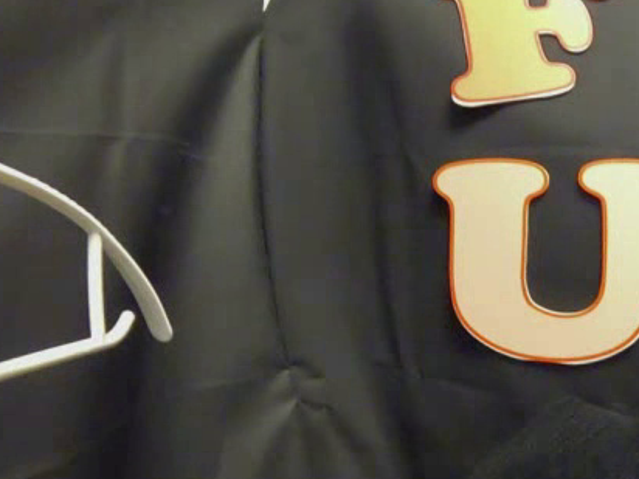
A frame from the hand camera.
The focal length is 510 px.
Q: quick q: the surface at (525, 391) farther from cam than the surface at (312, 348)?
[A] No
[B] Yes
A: A
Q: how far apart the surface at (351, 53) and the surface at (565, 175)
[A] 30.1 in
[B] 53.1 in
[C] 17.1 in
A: C
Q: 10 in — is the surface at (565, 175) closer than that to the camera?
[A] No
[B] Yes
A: A
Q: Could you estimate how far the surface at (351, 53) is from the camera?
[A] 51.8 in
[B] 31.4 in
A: B
